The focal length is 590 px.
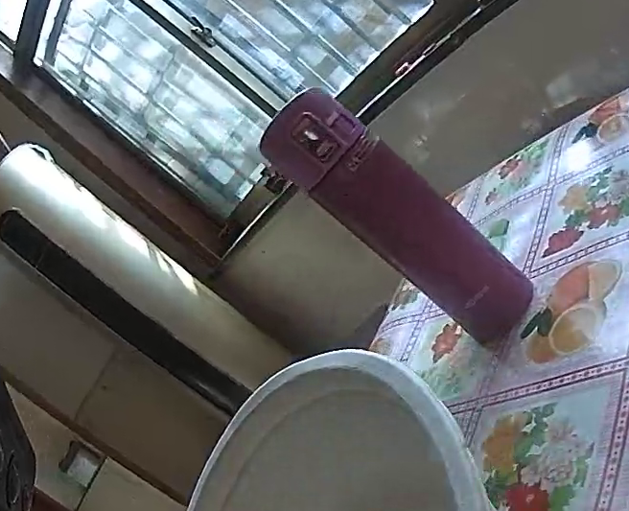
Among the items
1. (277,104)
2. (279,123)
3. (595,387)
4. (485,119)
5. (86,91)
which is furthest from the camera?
(86,91)

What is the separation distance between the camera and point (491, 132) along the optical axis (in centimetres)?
134.7

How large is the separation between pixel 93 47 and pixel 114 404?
4.200ft

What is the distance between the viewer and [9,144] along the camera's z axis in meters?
2.077

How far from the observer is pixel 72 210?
75.42 inches

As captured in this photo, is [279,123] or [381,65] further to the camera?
[381,65]

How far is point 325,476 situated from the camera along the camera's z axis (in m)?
0.183

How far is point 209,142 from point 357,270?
695 mm

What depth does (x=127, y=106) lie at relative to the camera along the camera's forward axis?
2.090 metres

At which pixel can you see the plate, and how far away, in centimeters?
(326, 484), 18.3 centimeters

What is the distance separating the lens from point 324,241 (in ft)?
6.154

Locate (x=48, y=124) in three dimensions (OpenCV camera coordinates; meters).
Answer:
(-1.049, -0.543, 2.101)

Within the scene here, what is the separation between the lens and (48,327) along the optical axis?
2050 millimetres

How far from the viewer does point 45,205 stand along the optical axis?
6.137 ft

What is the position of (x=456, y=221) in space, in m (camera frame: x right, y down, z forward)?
(0.100, -0.025, 0.412)

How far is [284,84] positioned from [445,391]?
57.37 inches

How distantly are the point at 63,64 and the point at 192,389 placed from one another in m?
1.327

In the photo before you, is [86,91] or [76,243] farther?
[86,91]
